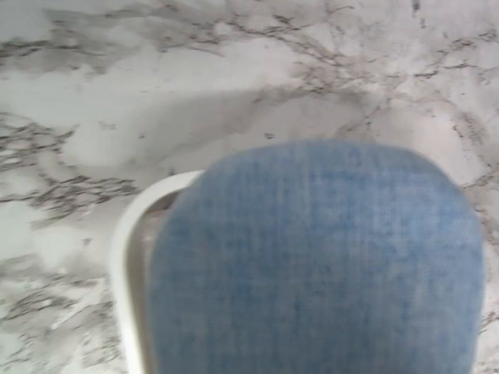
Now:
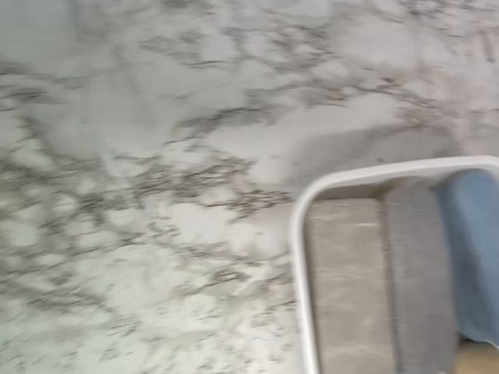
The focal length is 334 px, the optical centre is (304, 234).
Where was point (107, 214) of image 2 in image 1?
out of view
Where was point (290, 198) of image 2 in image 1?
[134, 189]
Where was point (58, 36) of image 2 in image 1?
out of view
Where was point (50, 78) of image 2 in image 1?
out of view
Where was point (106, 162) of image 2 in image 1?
out of view
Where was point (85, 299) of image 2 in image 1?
out of view
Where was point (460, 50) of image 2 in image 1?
out of view
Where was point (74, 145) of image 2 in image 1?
out of view
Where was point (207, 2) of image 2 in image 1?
out of view
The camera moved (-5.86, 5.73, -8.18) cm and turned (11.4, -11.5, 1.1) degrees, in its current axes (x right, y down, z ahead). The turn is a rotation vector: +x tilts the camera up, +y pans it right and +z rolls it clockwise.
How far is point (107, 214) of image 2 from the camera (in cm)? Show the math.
Same point in image 1: out of view, so can't triangulate
Depth ≈ 31.8 cm
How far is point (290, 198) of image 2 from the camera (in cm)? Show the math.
Same point in image 1: (134, 189)
Lens distortion: small
With the camera's turn undone = (134, 189) rotated by (-11.4, 11.5, -1.1) degrees = (212, 259)
Shift in x = 212 − 290 = -78 px
Pixels from centre = 212 − 304 = -92 px
Depth = (focal length × move right − pixels from centre × move ahead) ÷ shift = (334 × (-5.86) − (-92) × (-8.18)) ÷ (-78) = (-1957.24 − 752.56) ÷ (-78) = -2709.8 ÷ (-78) = 34.7 cm
